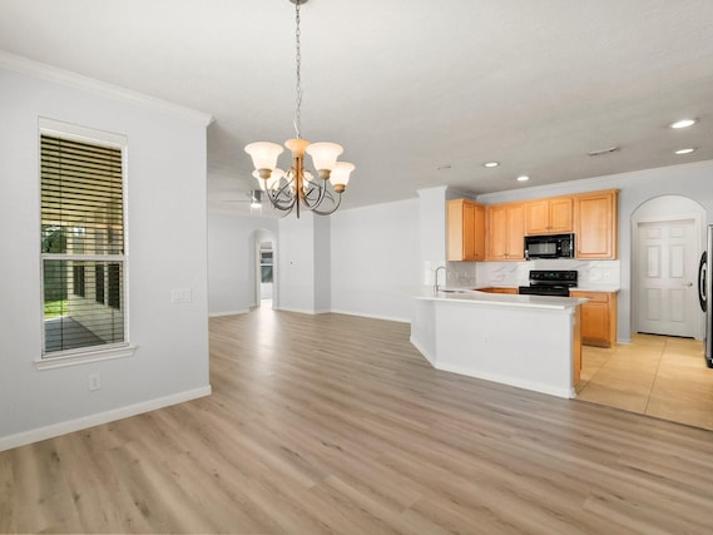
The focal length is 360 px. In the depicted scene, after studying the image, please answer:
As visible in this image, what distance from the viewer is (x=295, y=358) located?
4.75 meters

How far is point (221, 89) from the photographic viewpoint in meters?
2.82

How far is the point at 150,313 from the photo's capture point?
3.02 meters

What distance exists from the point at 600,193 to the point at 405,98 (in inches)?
161

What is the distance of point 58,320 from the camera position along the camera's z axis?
264 centimetres

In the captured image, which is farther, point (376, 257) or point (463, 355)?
point (376, 257)

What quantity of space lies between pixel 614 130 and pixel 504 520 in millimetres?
3802

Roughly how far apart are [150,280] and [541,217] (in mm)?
5684

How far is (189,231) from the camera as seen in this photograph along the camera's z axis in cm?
325

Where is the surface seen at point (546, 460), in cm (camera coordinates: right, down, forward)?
(122, 124, 232)

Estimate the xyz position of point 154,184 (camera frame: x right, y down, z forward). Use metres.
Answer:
(-1.74, -0.71, 3.05)

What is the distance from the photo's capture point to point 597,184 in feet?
18.6

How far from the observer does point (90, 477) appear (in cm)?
210

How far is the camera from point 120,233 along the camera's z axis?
291 centimetres

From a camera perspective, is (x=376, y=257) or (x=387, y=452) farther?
(x=376, y=257)

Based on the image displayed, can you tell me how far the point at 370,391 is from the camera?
3.55m

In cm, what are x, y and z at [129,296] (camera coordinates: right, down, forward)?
(-186, 24, 291)

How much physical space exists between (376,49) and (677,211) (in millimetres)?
6505

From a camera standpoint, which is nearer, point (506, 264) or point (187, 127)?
point (187, 127)

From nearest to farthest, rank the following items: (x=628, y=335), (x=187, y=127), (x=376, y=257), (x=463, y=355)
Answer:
(x=187, y=127), (x=463, y=355), (x=628, y=335), (x=376, y=257)

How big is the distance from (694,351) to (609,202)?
2.39 m

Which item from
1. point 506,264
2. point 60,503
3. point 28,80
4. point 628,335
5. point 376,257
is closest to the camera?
point 60,503

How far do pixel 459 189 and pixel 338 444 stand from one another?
5.08 m
